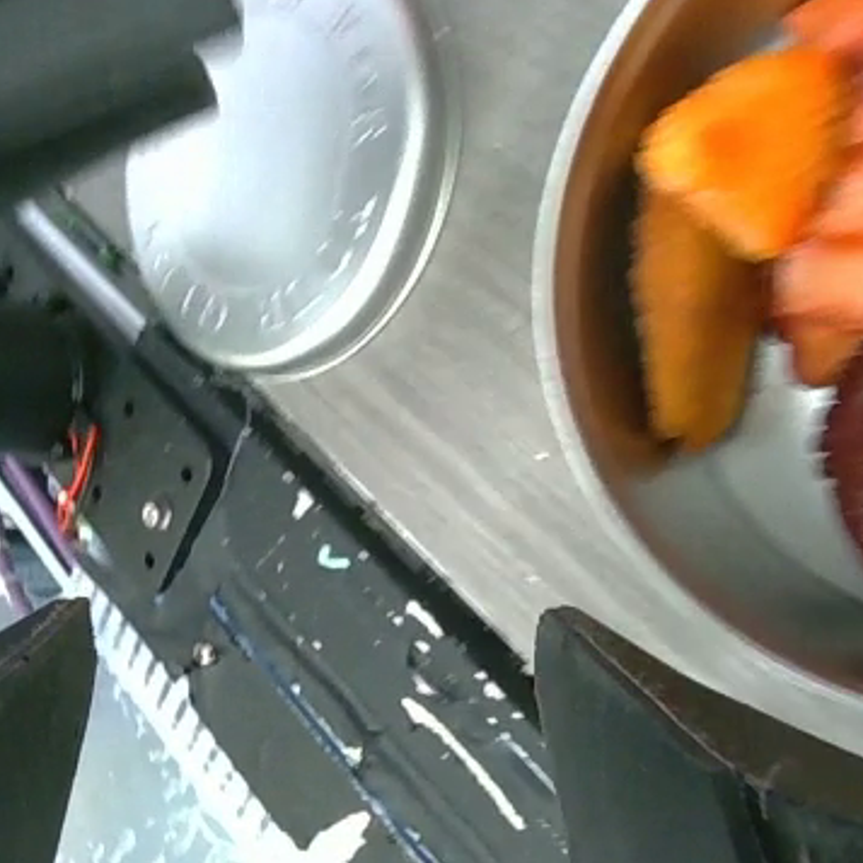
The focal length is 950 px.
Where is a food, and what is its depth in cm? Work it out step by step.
Position in the image: (750, 172)
Edges: (700, 88), (824, 184)
Size in pixels = sqrt((824 - 700)^2 + (184 - 88)^2) = 157 px
Physical size: about 2.7 cm
Distance from the camera = focal length * physical size / size in pixels = 950 * 2.7 / 157 = 16.3 cm
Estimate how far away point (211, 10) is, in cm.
17.1
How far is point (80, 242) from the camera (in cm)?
38.2
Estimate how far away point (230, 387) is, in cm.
33.4
